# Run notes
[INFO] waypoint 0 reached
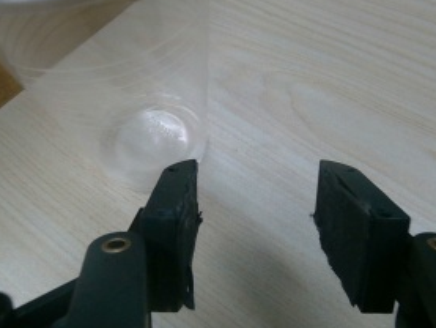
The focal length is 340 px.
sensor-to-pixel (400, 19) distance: 19 cm.
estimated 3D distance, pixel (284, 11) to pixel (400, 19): 7 cm.
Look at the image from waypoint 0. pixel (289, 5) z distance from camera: 20 cm.
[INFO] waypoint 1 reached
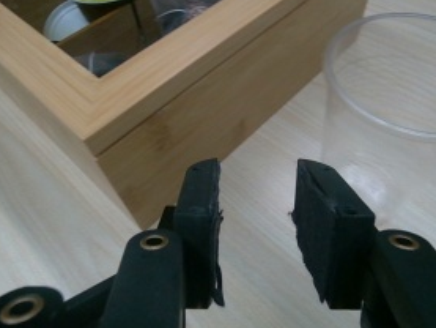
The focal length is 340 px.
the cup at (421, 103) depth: 16 cm.
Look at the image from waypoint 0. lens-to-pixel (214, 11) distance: 20 cm.
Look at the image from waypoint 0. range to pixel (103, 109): 17 cm.
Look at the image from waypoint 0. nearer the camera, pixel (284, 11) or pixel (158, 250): Pixel (158, 250).
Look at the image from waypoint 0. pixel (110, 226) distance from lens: 14 cm.
